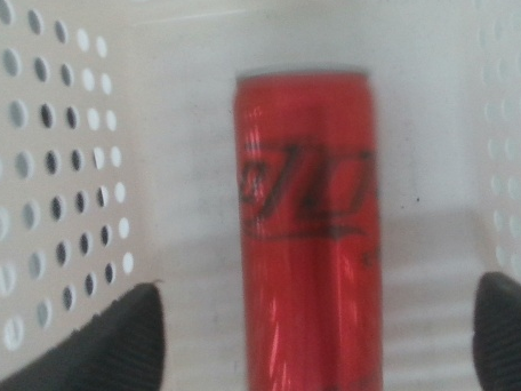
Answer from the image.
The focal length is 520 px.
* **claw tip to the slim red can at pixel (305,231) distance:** 0.065 m
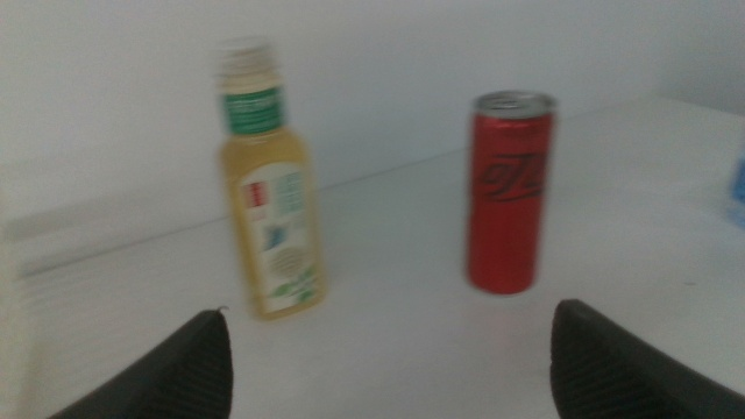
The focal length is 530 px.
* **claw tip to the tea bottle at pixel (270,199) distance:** 0.263 m
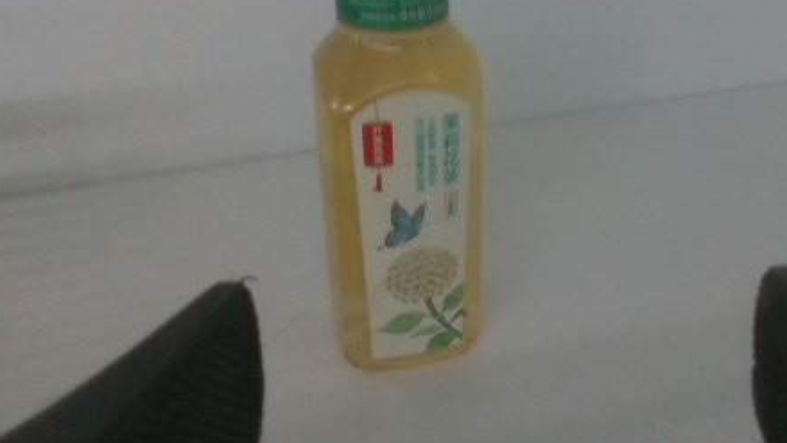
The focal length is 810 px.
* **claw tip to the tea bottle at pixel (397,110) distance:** 0.172 m
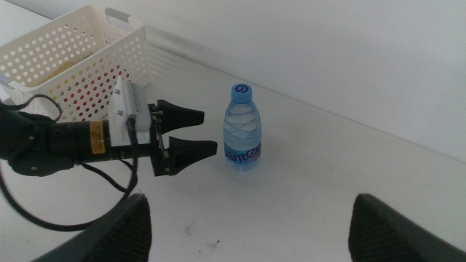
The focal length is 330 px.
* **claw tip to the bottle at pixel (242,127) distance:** 0.395 m
